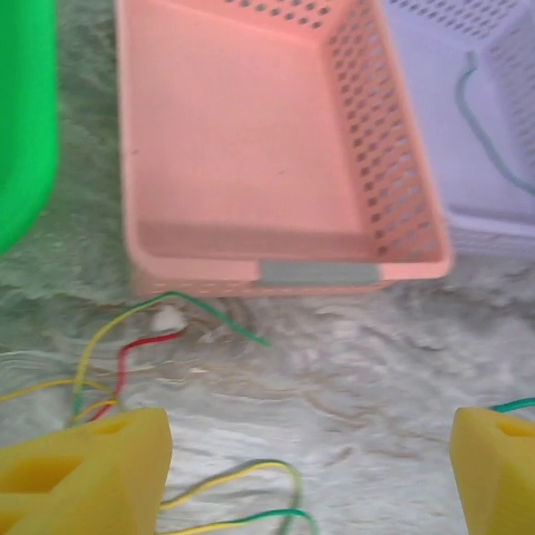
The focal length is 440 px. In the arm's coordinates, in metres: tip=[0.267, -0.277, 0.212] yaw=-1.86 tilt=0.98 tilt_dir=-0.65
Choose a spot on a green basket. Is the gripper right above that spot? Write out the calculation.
Green basket: at (10, 94)
Where the gripper would land: (150, 458)
Offset right in the picture ≈ -0.102 m
Offset up in the picture ≈ 0.152 m
Picture right, in the arm's axes = (cos(yaw), sin(yaw)) = (cos(-1.86), sin(-1.86)) = (-0.285, -0.958)
Picture up, in the arm's axes = (-sin(yaw), cos(yaw)) = (0.958, -0.285)
Move = offset right × picture right + offset up × picture up = -0.102 × (-0.285, -0.958) + 0.152 × (0.958, -0.285) = (0.175, 0.054) m
Goal = tip + move = (0.267, -0.277) + (0.175, 0.054) = (0.442, -0.223) m
Length of the move = √(0.175² + 0.054²) = 0.183 m
Lined up (within 0.02 m)? 0.183 ≥ 0.02, so no
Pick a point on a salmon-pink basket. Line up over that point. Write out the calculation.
Salmon-pink basket: at (278, 178)
Where the gripper would land: (150, 458)
Offset right in the picture ≈ 0.069 m
Offset up in the picture ≈ 0.211 m
Picture right, in the arm's axes = (cos(yaw), sin(yaw)) = (cos(-1.86), sin(-1.86)) = (-0.285, -0.958)
Picture up, in the arm's axes = (-sin(yaw), cos(yaw)) = (0.958, -0.285)
Move = offset right × picture right + offset up × picture up = 0.069 × (-0.285, -0.958) + 0.211 × (0.958, -0.285) = (0.182, -0.126) m
Goal = tip + move = (0.267, -0.277) + (0.182, -0.126) = (0.449, -0.403) m
Length of the move = √(0.182² + (-0.126)²) = 0.221 m
Lined up before moving (within 0.02 m)? 0.221 ≥ 0.02, so no
